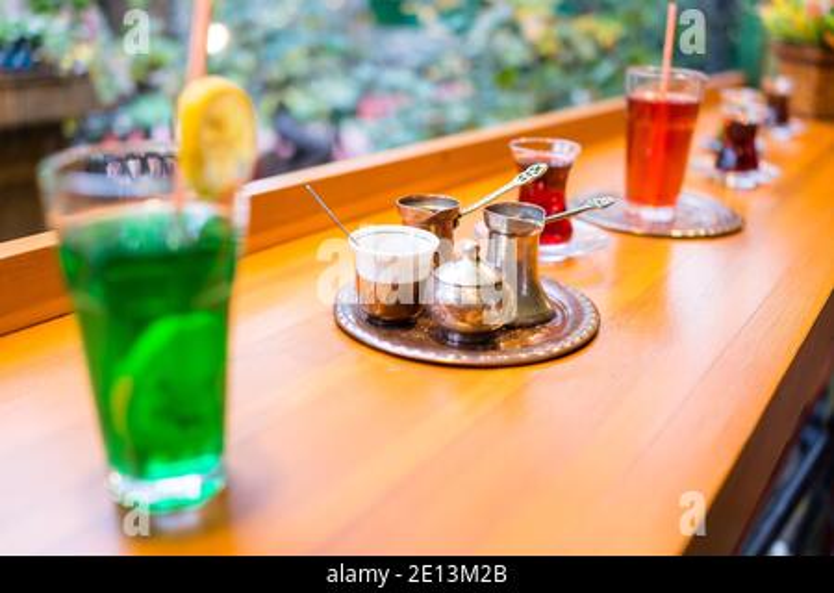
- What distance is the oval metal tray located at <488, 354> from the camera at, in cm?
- around 82.9cm
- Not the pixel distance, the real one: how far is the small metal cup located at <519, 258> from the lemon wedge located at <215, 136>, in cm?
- around 26.6cm
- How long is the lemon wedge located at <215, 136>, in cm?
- around 5.9cm
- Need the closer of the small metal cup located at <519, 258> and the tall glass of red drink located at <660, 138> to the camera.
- the small metal cup
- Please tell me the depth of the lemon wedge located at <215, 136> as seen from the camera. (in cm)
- around 67.1cm
